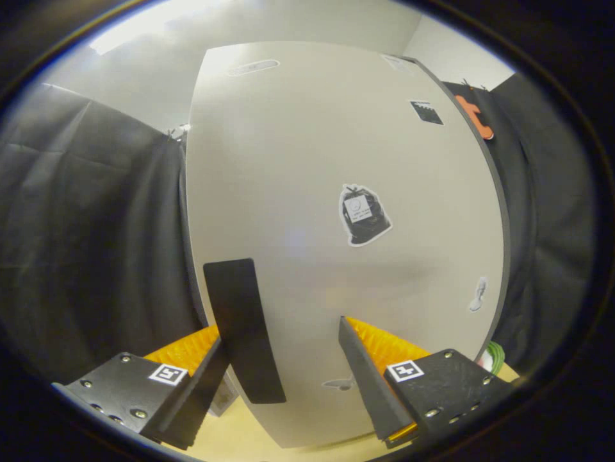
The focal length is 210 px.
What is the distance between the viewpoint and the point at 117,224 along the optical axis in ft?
1.58

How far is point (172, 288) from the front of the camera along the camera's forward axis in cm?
63.9

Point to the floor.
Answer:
(254,440)

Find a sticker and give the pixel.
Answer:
(364, 214)

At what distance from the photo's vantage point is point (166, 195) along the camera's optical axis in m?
0.69

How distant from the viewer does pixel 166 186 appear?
27.27 inches

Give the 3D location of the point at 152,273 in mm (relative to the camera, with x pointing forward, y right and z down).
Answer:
(582, -548, 169)

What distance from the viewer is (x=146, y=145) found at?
1.970 ft

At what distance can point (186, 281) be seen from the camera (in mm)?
705

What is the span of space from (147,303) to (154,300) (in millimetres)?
33

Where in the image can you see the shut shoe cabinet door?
(343, 244)

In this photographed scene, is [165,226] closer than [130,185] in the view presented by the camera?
No

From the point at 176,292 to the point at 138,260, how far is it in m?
0.20

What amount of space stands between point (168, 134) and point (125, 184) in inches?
14.78

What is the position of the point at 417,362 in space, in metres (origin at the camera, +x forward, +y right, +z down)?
(0.069, 0.053, 0.069)

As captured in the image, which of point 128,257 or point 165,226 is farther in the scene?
point 165,226

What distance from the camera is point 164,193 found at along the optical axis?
68.2 centimetres

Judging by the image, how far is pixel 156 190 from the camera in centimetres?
65.1

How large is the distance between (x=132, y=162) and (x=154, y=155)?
11.8 centimetres
